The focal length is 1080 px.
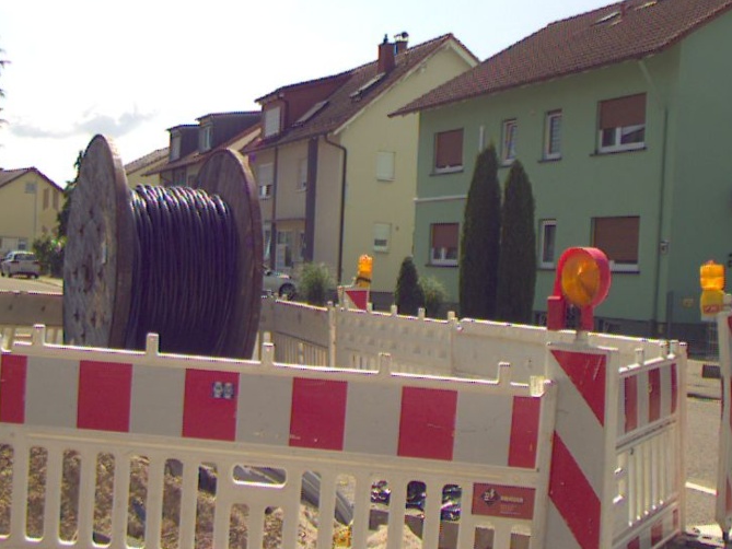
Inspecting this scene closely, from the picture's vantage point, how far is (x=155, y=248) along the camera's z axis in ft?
30.3

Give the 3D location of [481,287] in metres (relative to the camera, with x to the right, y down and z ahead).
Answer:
(2.20, 0.23, 21.35)

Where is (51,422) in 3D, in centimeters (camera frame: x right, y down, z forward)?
(-120, 54, 399)

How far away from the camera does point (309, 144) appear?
43.5 metres

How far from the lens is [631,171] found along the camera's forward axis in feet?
83.9

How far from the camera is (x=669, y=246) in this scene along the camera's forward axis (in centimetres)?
2472

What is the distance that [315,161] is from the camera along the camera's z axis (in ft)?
141

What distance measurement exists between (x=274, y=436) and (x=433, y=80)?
32026 millimetres

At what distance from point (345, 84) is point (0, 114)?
58.1 feet

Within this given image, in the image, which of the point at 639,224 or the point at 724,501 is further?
the point at 639,224

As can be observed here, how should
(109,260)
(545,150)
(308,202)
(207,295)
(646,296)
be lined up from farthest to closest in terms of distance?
(308,202) > (545,150) > (646,296) > (207,295) > (109,260)

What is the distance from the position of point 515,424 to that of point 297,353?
665 centimetres

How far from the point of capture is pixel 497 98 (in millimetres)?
30758

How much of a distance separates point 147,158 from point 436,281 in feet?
154

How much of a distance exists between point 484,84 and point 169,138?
3769 centimetres

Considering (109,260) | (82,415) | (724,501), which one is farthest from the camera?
(109,260)

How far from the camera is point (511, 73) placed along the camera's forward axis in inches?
1128

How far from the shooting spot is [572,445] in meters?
4.00

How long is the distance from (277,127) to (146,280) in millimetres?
38025

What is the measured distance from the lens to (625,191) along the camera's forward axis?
25791 mm

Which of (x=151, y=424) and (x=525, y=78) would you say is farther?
(x=525, y=78)

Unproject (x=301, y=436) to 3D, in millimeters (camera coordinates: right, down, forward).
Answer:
(-251, 588, 4029)

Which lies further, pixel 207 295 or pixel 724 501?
pixel 207 295
